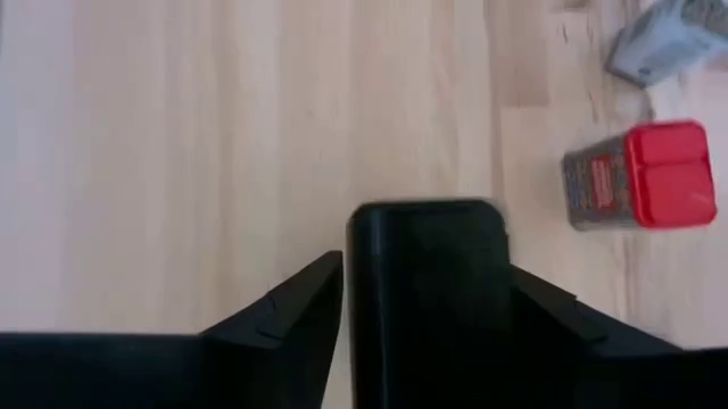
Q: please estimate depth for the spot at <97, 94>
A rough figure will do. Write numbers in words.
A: fifteen centimetres
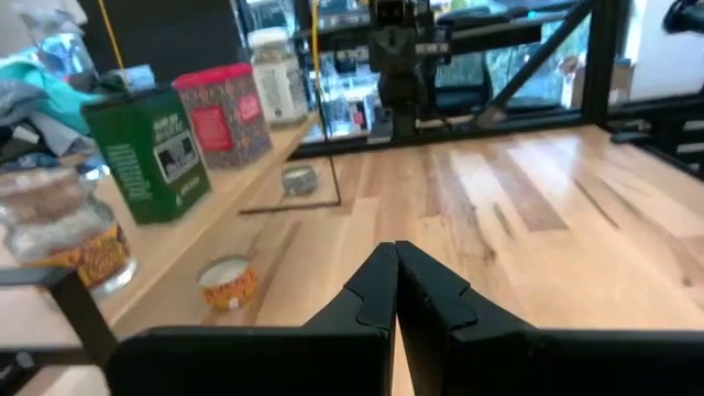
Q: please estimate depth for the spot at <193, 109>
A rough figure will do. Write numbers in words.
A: twenty-nine centimetres
